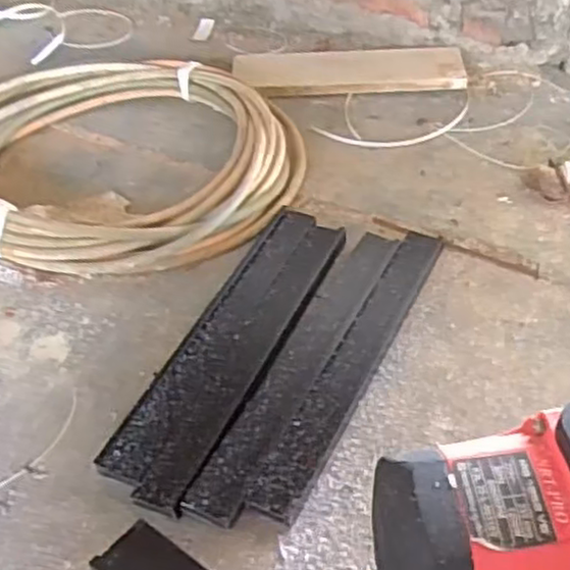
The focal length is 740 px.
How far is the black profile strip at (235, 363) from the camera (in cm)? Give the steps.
Edges: (308, 215), (131, 496)
Actual span ≈ 34.9 cm
Span in pixels = sqrt((308 - 131)^2 + (496 - 215)^2) = 332 px
Distance from the camera = focal length * actual span / span in pixels = 740 * 34.9 / 332 = 77.8 cm
